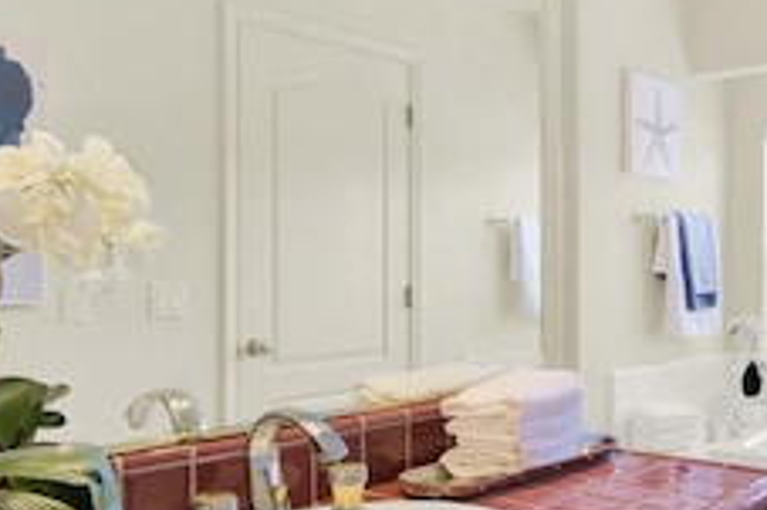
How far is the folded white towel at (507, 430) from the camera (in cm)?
160.7
